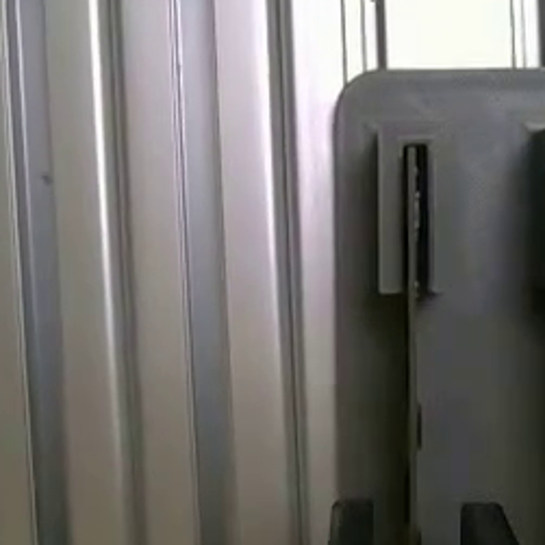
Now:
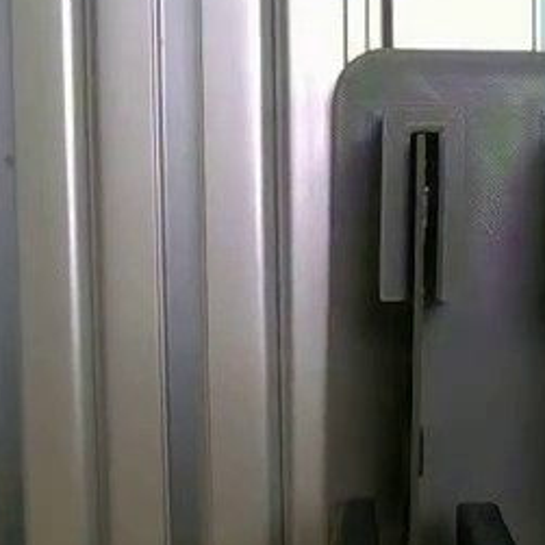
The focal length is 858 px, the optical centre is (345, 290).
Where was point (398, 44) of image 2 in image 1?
[391, 65]
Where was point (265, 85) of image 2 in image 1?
[274, 104]
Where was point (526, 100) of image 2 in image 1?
[506, 112]
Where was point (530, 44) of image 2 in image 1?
[510, 60]
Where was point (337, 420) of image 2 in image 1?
[345, 401]
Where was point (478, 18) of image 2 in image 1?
[463, 39]
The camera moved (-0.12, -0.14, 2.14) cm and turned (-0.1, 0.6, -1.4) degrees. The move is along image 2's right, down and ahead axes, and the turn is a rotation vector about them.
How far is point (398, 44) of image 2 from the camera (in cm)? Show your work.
In image 1: (391, 65)
Lens distortion: small
Corrected for the turn = (391, 65) rotated by (0.1, -0.6, 1.4) degrees = (388, 65)
Parallax in y = 65 − 44 = 21 px
Pixels from centre = 65 − 290 = -225 px
Depth = (focal length × move down − pixels from centre × move ahead) ÷ parallax = (858 × (-0.14) − (-225) × 2.14) ÷ 21 = (-120.12 − (-481.5)) ÷ 21 = 361.38 ÷ 21 = 17.2 cm
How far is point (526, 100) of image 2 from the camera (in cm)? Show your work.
In image 1: (506, 112)
Lens distortion: small
Corrected for the turn = (506, 112) rotated by (0.1, -0.6, 1.4) degrees = (501, 115)
Parallax in x = 501 − 526 = -25 px
Pixels from centre = 501 − 345 = 156 px
Depth = (focal length × move right − pixels from centre × move ahead) ÷ parallax = (858 × (-0.12) − 156 × 2.14) ÷ (-25) = (-102.96 − 333.84) ÷ (-25) = -436.8 ÷ (-25) = 17.5 cm
